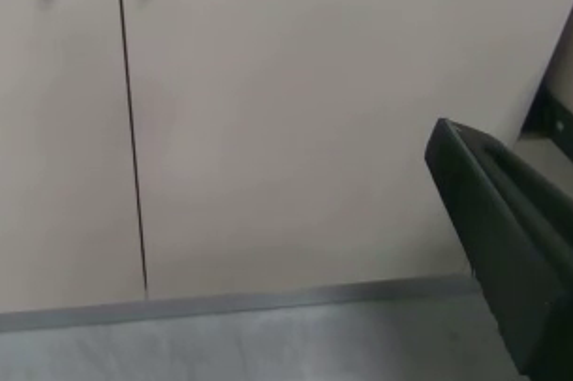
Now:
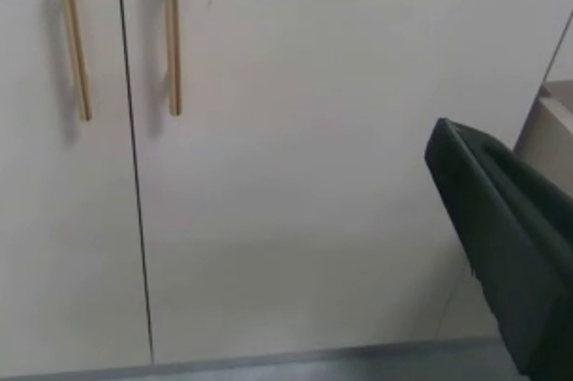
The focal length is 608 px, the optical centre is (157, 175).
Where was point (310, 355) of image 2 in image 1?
[323, 296]
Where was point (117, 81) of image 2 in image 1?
out of view
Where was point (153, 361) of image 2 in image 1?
[147, 296]
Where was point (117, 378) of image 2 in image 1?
[108, 322]
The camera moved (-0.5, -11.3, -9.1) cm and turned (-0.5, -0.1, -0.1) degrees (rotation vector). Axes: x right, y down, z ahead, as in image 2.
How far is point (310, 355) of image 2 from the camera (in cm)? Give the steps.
In image 1: (323, 296)
Lens distortion: small
With the camera's turn undone = (323, 296) rotated by (0.5, 0.1, 0.1) degrees = (324, 291)
Parallax in y = 291 - 355 = -64 px
Pixels from centre = 291 - 175 = 116 px
Depth = (focal length · move down - pixels from centre · move ahead) / parallax = (608 · (-11.3) - 116 · (-9.1)) / (-64) = (-6870.4 - (-1055.6)) / (-64) = -5814.8 / (-64) = 90.9 cm
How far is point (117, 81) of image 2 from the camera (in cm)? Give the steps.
In image 1: out of view, so can't triangulate
Depth ≈ 55.3 cm
